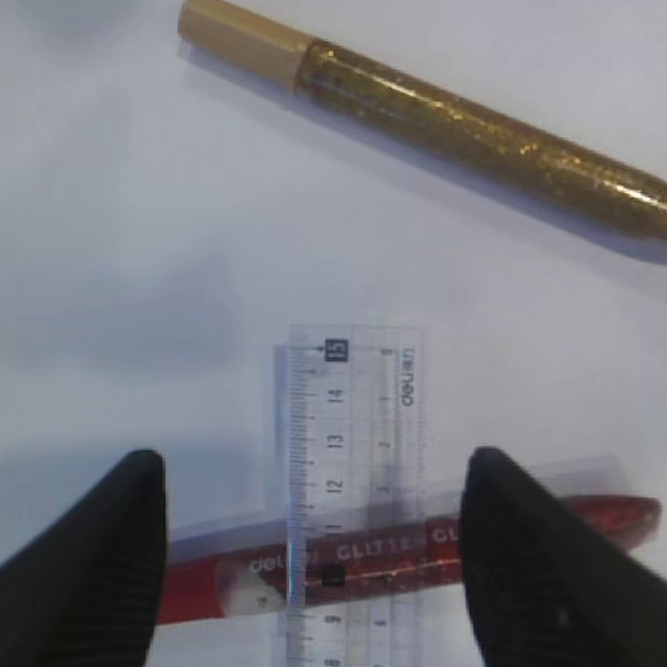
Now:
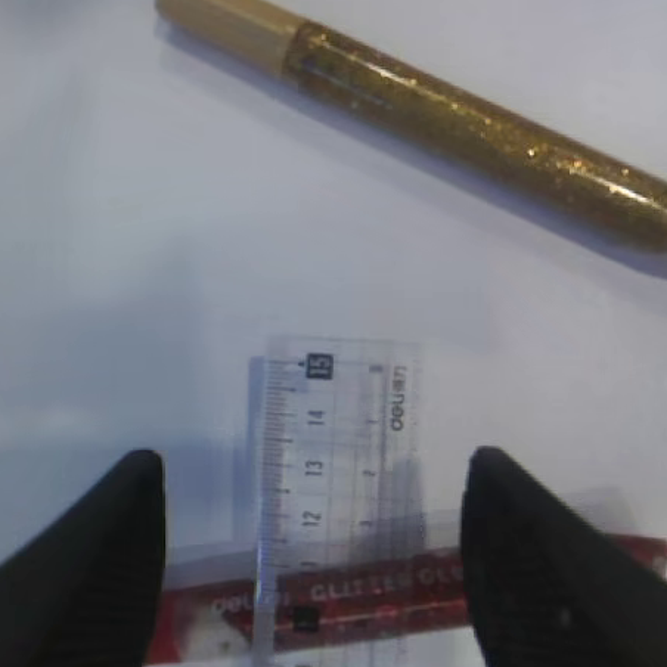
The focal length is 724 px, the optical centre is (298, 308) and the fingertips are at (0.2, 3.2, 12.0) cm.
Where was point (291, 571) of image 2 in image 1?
[318, 534]
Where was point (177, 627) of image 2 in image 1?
[219, 587]
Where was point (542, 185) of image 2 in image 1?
[533, 180]
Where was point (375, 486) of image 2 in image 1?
[390, 455]
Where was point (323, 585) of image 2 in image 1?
[348, 545]
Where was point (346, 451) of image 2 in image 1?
[363, 425]
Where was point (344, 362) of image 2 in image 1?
[358, 346]
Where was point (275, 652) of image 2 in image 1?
[306, 606]
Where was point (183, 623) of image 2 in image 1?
[224, 582]
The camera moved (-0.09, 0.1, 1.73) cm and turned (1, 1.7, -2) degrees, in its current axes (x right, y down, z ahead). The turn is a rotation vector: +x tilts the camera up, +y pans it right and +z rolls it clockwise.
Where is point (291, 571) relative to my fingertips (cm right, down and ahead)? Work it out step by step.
In image 1: (318, 534)
Lens distortion: small
Corrected for the turn = (318, 534) rotated by (-1, -1.7, 2) degrees = (288, 548)
Shift in y = 548 − 571 = -23 px
Pixels from centre = 548 − 308 = 240 px
Depth = (focal length × move down − pixels from centre × move ahead) ÷ shift = (724 × 0.1 − 240 × 1.73) ÷ (-23) = (72.4 − 415.2) ÷ (-23) = -342.8 ÷ (-23) = 14.9 cm
Right of the camera = (x − centre x) × depth ÷ focal length = (291 − 298) × 14.9 ÷ 724 = -0.1 cm
Down from the camera = (y − centre y) × depth ÷ focal length = (571 − 308) × 14.9 ÷ 724 = 5.4 cm
From the fingertips = (right, down, depth) − fingertips = (-0.1, 5.4, 14.9) − (0.2, 3.2, 12.0) = (-0.3, 2.2, 2.9) cm
Between the fingers? no
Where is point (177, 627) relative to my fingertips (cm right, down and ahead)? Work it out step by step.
In image 1: (219, 587)
Lens distortion: small
Corrected for the turn = (219, 587) rotated by (-1, -1.7, 2) degrees = (187, 599)
Shift in y = 599 − 627 = -28 px
Pixels from centre = 599 − 308 = 291 px
Depth = (focal length × move down − pixels from centre × move ahead) ÷ shift = (724 × 0.1 − 291 × 1.73) ÷ (-28) = (72.4 − 503.43) ÷ (-28) = -431.03 ÷ (-28) = 15.4 cm
Right of the camera = (x − centre x) × depth ÷ focal length = (177 − 298) × 15.4 ÷ 724 = -2.6 cm
Down from the camera = (y − centre y) × depth ÷ focal length = (627 − 308) × 15.4 ÷ 724 = 6.8 cm
From the fingertips = (right, down, depth) − fingertips = (-2.6, 6.8, 15.4) − (0.2, 3.2, 12.0) = (-2.8, 3.6, 3.4) cm
Between the fingers? no
